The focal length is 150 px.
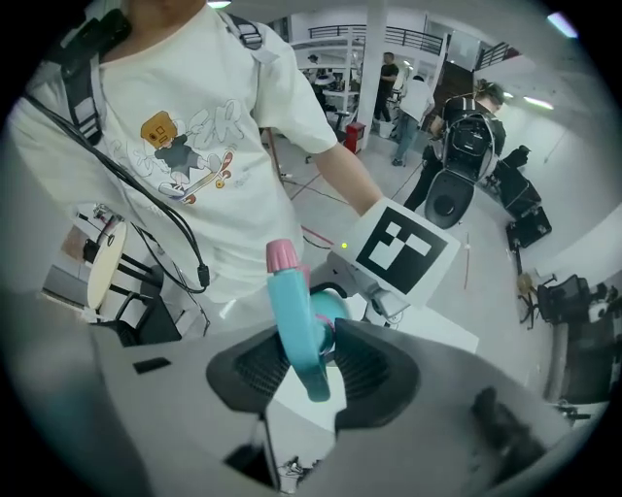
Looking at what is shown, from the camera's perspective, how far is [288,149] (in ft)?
7.98

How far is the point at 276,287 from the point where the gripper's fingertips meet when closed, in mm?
51

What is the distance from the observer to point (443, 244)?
0.282 feet

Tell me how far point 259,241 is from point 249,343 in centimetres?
26.8

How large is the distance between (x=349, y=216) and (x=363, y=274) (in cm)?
164.2

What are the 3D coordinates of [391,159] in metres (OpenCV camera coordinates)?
(1.447, -1.690, 2.341)

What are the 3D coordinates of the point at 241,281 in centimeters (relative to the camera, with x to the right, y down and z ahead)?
(-19.0, 8.6, 35.3)

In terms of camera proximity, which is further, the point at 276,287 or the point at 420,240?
the point at 420,240

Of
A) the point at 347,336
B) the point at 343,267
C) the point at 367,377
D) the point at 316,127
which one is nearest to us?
the point at 367,377

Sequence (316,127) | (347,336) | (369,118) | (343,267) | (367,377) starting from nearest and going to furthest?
(367,377)
(347,336)
(343,267)
(316,127)
(369,118)

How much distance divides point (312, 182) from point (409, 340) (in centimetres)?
217.0

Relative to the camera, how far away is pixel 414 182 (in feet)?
6.73

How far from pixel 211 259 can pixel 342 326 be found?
28.6 cm

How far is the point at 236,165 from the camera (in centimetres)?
20.9

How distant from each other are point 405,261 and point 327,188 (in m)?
1.99

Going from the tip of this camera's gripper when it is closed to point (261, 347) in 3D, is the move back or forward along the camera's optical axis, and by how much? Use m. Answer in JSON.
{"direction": "back", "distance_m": 0.038}

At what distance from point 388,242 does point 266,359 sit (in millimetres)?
116

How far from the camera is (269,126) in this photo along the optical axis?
21.7 cm

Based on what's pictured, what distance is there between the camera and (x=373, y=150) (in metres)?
2.48

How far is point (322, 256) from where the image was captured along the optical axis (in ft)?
4.88

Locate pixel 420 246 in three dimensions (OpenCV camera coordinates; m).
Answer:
(0.078, -0.002, 0.095)

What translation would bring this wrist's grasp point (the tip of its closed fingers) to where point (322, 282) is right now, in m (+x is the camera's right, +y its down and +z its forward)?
(0.016, -0.013, 0.062)

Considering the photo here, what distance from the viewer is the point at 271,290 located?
71 millimetres

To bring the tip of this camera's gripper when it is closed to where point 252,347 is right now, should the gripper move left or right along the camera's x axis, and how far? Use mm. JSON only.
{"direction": "left", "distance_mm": 25}

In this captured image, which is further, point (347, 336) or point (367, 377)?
point (347, 336)

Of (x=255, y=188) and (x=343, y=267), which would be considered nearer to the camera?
(x=343, y=267)

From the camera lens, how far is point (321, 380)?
8.0 centimetres
